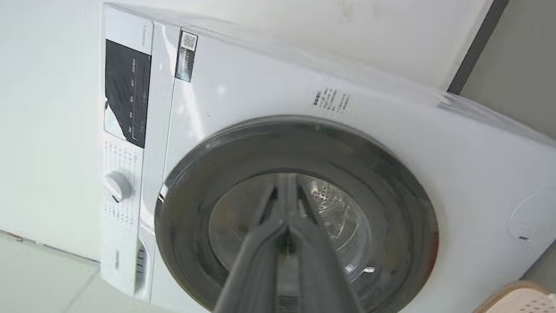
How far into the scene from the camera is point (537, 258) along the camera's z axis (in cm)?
49.5

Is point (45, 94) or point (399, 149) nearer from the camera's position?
point (399, 149)

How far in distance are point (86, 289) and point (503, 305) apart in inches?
60.68

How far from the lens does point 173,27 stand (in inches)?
15.33

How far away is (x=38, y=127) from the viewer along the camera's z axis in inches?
45.51

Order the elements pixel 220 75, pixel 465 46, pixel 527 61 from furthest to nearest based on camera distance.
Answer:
pixel 465 46
pixel 527 61
pixel 220 75

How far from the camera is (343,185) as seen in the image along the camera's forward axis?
437 mm

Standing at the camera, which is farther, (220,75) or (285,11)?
(285,11)

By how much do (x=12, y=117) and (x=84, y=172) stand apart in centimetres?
35.2

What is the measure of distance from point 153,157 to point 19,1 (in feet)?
3.229

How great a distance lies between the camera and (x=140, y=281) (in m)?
0.619

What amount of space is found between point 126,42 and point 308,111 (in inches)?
11.01

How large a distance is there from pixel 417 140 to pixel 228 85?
0.953ft

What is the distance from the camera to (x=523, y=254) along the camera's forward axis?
49.1 centimetres

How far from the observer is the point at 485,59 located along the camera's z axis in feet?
2.842

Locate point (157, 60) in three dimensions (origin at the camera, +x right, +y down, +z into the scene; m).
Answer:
(-0.173, -0.138, 0.412)

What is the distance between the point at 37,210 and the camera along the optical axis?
1.341 meters

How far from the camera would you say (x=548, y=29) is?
66.2 centimetres

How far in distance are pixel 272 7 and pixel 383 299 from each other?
86.0cm

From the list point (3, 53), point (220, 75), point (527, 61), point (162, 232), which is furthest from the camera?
point (3, 53)

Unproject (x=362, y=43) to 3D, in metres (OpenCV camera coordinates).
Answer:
(0.270, -0.363, 0.917)

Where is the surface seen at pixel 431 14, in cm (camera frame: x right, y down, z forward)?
(46.9, -43.4, 86.2)

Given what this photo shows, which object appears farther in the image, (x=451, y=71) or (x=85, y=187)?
(x=85, y=187)
